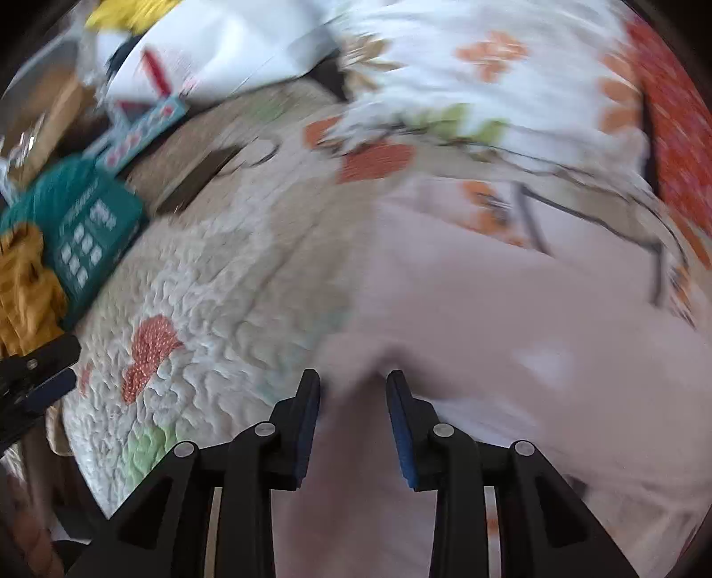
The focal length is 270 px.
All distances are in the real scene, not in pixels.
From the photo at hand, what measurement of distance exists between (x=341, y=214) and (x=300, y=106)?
1.250 feet

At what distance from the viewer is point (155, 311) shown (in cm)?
22.9

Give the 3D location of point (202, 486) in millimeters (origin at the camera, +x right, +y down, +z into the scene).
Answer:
(-43, 52, 57)

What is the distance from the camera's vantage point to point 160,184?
348 mm

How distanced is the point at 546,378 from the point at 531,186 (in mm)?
192

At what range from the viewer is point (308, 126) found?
1.170 ft

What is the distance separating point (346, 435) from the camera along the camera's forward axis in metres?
0.148

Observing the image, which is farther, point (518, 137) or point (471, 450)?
point (518, 137)

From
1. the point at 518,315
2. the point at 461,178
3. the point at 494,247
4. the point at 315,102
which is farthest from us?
the point at 315,102

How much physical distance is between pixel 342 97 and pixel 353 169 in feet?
0.930

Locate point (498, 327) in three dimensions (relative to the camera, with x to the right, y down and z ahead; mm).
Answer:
(95, 14, 158)

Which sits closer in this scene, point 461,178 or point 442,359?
point 442,359

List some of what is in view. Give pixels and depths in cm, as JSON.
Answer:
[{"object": "pale pink small garment", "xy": [490, 320], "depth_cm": 16.1}]

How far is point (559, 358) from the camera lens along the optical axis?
0.451ft

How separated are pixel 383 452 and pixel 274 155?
369 mm

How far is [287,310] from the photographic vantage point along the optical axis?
0.672 ft

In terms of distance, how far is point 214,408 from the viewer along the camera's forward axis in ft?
0.555

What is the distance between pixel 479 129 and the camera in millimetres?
227
